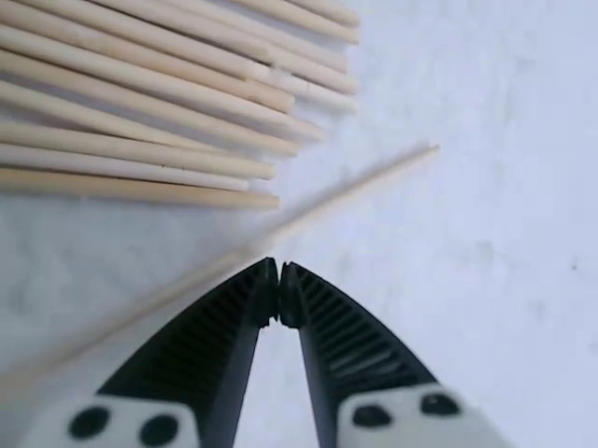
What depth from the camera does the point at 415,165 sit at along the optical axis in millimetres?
196

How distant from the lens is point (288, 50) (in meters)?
0.175

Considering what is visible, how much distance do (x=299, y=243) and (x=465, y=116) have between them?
0.105m

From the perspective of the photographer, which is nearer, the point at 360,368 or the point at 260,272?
the point at 360,368

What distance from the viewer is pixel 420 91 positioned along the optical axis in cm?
19.9

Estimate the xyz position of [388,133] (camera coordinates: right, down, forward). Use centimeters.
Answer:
(4.3, -3.8, 19.3)

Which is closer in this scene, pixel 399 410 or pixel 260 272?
pixel 399 410

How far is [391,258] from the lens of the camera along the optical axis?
19.1cm

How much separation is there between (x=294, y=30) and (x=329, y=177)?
64 millimetres

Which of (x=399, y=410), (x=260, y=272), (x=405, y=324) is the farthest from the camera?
(x=405, y=324)

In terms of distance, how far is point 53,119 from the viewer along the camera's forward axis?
14.8 centimetres

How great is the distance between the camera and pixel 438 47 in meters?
0.203

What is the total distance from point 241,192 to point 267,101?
3.9 cm

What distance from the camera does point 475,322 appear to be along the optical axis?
20.8 centimetres

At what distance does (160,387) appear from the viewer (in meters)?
0.087

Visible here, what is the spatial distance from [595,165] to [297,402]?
0.679ft

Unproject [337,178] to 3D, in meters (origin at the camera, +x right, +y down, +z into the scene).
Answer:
(0.019, -0.017, 0.183)

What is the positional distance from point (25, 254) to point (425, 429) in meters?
0.134

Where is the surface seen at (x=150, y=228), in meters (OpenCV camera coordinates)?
(-0.053, 0.004, 0.156)

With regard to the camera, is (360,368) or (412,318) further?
(412,318)

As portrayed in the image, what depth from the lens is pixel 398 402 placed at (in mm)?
81

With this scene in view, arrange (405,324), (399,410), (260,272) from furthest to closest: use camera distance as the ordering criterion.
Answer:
(405,324) > (260,272) > (399,410)

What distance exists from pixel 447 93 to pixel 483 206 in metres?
0.058
